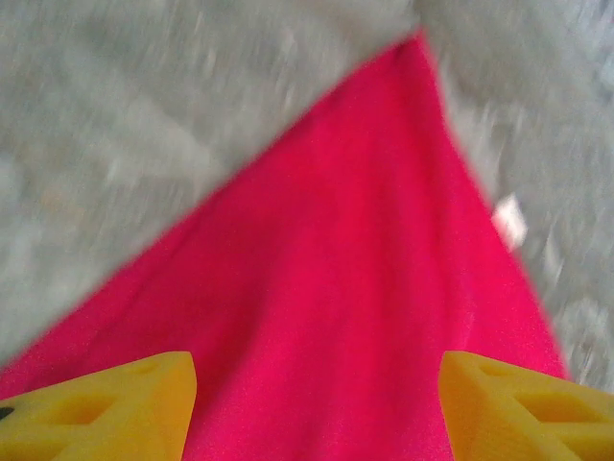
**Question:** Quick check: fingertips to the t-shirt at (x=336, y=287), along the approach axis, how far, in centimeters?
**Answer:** 9.2 cm along the approach axis.

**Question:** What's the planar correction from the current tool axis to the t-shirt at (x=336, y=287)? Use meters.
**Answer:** Move 0.010 m right and 0.037 m down.

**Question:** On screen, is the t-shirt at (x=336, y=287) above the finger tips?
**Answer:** Yes.

